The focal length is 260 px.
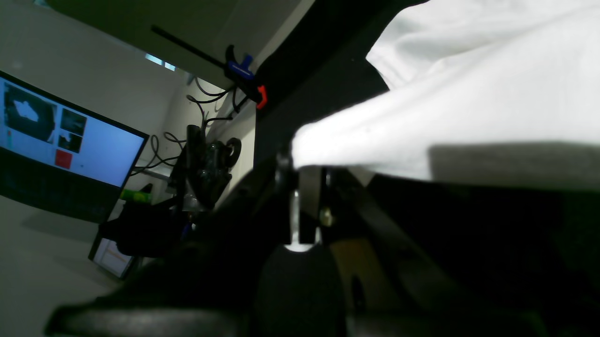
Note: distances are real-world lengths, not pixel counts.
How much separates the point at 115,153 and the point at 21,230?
3.373ft

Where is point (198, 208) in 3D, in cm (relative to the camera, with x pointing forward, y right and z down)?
(54.8, -22.9, 8.0)

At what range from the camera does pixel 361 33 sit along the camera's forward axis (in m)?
0.335

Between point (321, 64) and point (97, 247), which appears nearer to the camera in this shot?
point (321, 64)

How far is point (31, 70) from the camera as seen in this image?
1366mm

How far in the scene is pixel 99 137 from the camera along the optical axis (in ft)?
2.361

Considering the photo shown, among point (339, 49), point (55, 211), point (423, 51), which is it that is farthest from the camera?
point (55, 211)

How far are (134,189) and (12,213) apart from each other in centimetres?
59.5

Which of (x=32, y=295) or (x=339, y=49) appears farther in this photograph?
(x=32, y=295)

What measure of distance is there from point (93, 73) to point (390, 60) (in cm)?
193.7

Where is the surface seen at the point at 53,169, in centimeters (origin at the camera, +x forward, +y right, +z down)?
(80.9, -81.2, -0.5)

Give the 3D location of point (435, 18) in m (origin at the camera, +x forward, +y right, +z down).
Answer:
(0.228, 0.118, -0.138)

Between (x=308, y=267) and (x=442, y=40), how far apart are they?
0.877ft

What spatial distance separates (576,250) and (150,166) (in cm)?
109.3

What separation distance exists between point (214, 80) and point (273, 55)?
0.209 metres

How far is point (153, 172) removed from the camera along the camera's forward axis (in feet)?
3.278

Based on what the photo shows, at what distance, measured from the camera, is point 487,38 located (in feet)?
0.616

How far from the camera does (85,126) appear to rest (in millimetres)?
685

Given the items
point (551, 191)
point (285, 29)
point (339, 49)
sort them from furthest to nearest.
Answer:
point (285, 29)
point (339, 49)
point (551, 191)

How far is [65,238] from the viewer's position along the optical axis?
1.336 metres

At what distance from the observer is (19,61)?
4.413 ft

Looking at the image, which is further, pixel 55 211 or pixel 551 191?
pixel 55 211

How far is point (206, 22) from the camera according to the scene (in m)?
0.539
